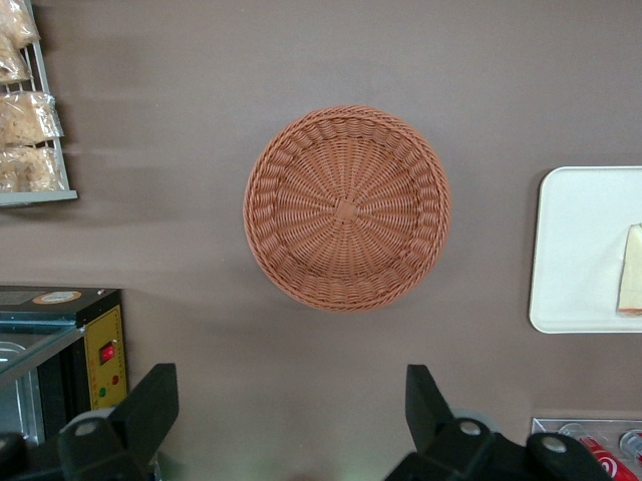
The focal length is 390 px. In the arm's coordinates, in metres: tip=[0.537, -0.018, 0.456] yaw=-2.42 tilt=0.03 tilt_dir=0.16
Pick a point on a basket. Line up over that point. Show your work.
Basket: at (346, 207)
Going straight down, the gripper lands at: (322, 237)
Gap right in the picture ≈ 0.037 m
Gap up in the picture ≈ 0.045 m
Picture right, in the arm's axes = (cos(yaw), sin(yaw)) = (cos(-2.42), sin(-2.42)) = (-0.751, -0.661)
Picture up, in the arm's axes = (-sin(yaw), cos(yaw)) = (0.661, -0.751)
Move = gap right × picture right + gap up × picture up = 0.037 × (-0.751, -0.661) + 0.045 × (0.661, -0.751) = (0.002, -0.058) m
New position = tip + move = (0.537, -0.018) + (0.002, -0.058) = (0.539, -0.076) m
Distance to move = √(0.002² + (-0.058)²) = 0.058 m
Lined up already (within 0.02 m)? 0.058 ≥ 0.02, so no
